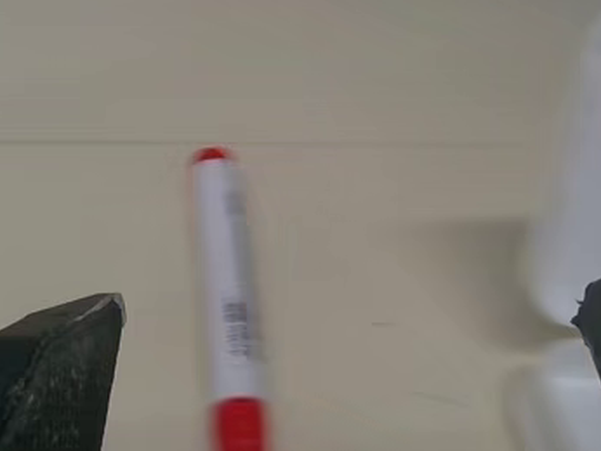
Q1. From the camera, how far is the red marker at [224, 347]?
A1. 208 millimeters.

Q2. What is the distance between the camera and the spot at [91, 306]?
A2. 91 millimeters.

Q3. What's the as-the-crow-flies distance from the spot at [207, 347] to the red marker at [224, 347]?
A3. 5 millimeters.

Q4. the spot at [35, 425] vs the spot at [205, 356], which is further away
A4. The spot at [205, 356].

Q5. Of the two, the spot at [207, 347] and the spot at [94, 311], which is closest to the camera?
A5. The spot at [94, 311].

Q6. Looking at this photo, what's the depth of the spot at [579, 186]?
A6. 196 millimeters.

